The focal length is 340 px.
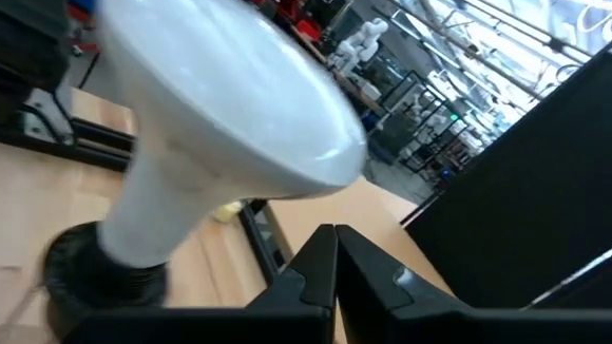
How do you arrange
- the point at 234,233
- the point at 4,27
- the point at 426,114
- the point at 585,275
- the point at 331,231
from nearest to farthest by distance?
the point at 331,231 < the point at 4,27 < the point at 234,233 < the point at 585,275 < the point at 426,114

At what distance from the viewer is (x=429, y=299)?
6.1 centimetres

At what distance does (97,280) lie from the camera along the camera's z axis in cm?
20.4

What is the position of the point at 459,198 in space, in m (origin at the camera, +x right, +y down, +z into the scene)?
(0.556, 0.098, 1.247)

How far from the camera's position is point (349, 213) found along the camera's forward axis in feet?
3.285

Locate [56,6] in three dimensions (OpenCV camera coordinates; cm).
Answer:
(-27.0, -17.8, 36.5)

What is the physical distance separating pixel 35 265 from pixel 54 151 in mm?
169

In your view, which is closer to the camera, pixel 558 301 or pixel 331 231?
pixel 331 231

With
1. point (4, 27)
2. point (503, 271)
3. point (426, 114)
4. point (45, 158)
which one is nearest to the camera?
point (4, 27)

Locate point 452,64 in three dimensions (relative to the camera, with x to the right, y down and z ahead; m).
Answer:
(2.163, -1.587, 5.113)

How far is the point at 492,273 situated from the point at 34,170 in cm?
122.1

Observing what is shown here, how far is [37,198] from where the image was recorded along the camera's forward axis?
0.371 metres

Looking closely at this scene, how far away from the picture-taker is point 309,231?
74.2cm

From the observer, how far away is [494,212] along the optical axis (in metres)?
1.157

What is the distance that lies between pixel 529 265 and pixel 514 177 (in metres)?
0.283

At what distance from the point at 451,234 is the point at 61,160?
1179 millimetres

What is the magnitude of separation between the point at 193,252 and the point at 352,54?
3.010 metres

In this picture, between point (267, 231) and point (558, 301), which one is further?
point (558, 301)

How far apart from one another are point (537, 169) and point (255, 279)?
40.18 inches

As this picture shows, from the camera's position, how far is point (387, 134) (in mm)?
5181

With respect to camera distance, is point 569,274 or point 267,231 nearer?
point 267,231

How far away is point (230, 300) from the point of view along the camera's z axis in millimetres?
458

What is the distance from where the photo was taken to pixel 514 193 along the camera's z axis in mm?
1131
